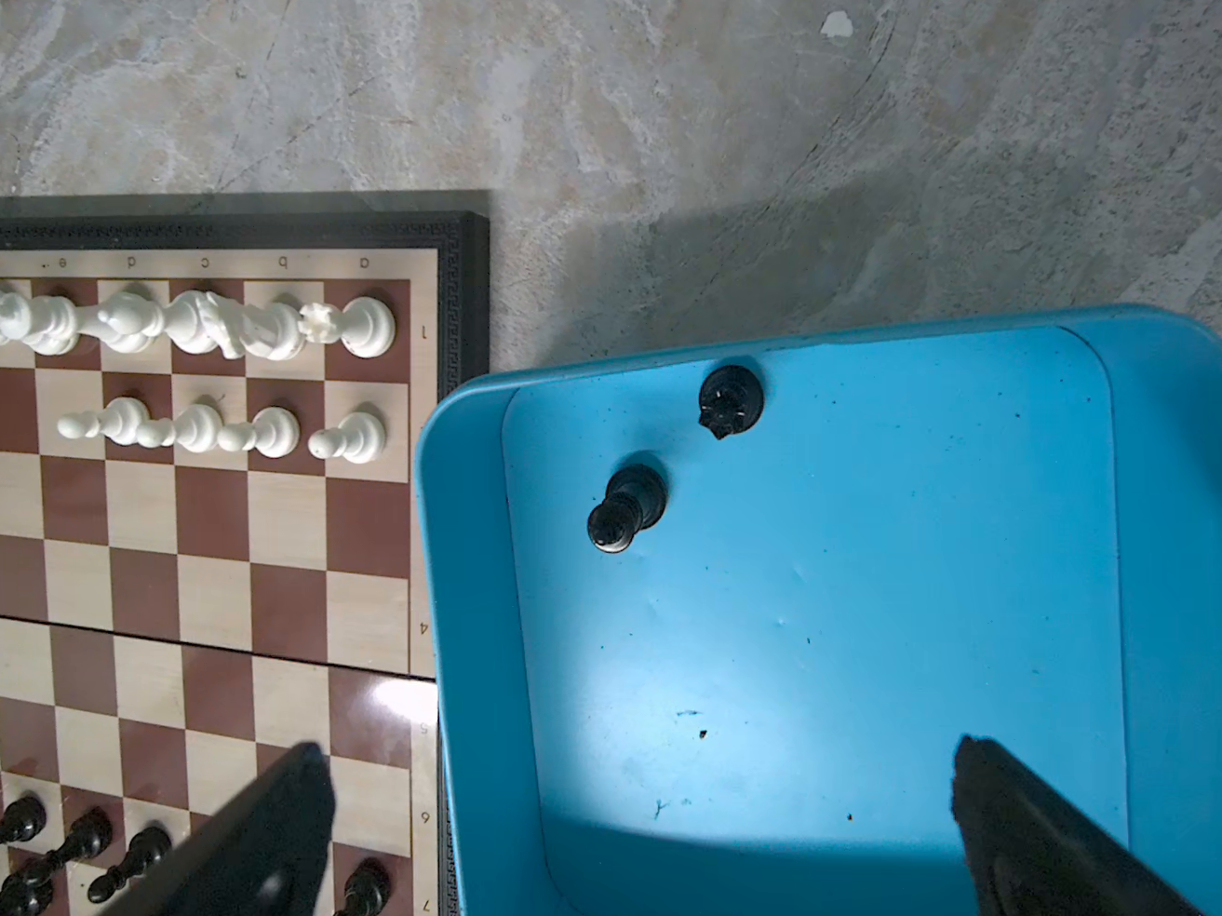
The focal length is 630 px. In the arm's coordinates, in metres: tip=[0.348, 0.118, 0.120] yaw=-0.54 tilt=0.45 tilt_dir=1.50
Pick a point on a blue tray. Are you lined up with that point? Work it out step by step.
Blue tray: pixel (1170, 545)
Where the gripper would land: (706, 560)
Offset right in the image ≈ 0.114 m
Offset up in the image ≈ 0.017 m
Image right, in the arm's axes = (cos(yaw), sin(yaw)) = (cos(-0.54), sin(-0.54)) = (0.858, -0.514)
Image up, in the arm's axes = (-sin(yaw), cos(yaw)) = (0.514, 0.858)
Move = offset right × image right + offset up × image up = 0.114 × (0.858, -0.514) + 0.017 × (0.514, 0.858) = (0.107, -0.044) m
New position = tip + move = (0.348, 0.118) + (0.107, -0.044) = (0.455, 0.074) m
Distance to move = √(0.107² + (-0.044)²) = 0.116 m
Lined up (within 0.02 m)? 0.116 ≥ 0.02, so no
